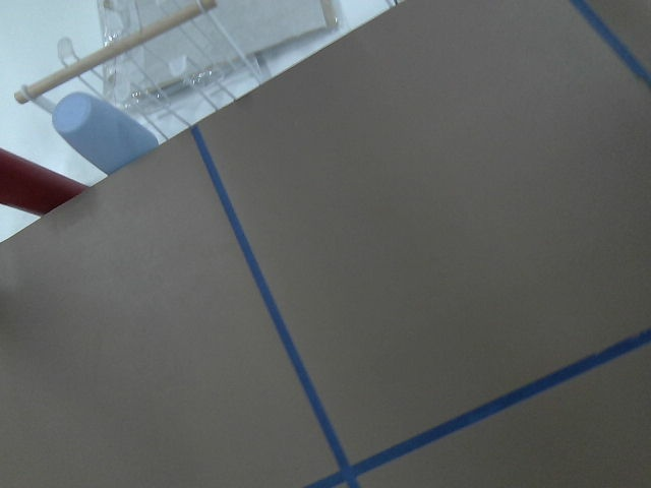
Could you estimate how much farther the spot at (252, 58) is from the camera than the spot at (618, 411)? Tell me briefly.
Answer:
Roughly 9.4 inches.
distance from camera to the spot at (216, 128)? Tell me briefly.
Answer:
19.6 inches.
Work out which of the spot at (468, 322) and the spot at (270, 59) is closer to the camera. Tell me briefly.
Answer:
Going with the spot at (468, 322).
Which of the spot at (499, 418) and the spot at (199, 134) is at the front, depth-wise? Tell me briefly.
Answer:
The spot at (499, 418) sits closer.
